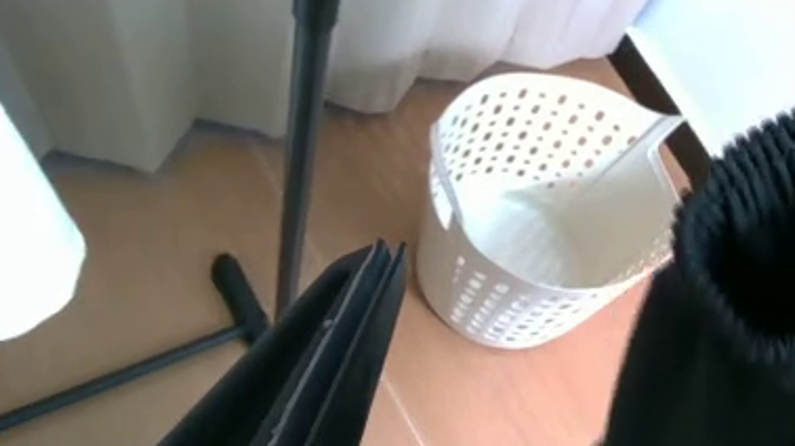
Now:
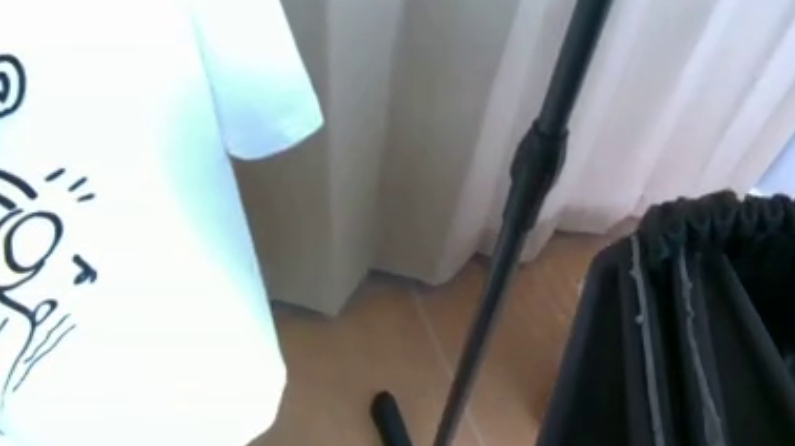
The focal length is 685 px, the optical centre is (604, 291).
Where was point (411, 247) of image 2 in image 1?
[241, 90]
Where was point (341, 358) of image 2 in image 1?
[170, 220]
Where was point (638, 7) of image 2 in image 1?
out of view
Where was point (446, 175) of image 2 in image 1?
out of view
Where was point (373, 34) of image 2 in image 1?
out of view
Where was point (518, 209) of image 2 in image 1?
[310, 2]
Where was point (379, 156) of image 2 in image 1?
out of view
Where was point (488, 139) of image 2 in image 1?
out of view
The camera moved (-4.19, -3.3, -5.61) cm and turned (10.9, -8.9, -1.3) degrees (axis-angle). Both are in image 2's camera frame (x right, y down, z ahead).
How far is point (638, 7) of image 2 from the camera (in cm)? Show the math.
In image 1: out of view, so can't triangulate
Estimated depth: about 92.6 cm
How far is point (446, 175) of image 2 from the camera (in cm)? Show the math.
In image 1: out of view, so can't triangulate
Estimated depth: about 109.4 cm
